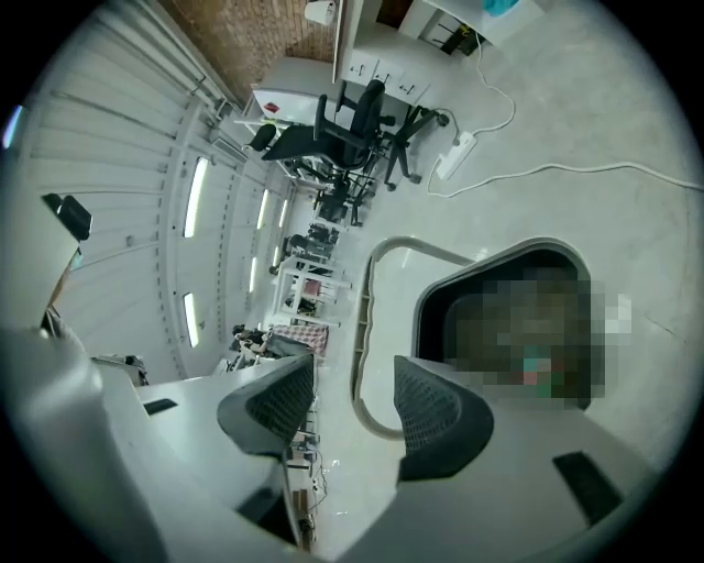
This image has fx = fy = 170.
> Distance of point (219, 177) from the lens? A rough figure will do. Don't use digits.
two hundred fifty-three centimetres
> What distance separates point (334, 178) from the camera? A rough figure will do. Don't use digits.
one hundred eighty-three centimetres
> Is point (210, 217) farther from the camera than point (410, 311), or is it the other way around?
point (210, 217)
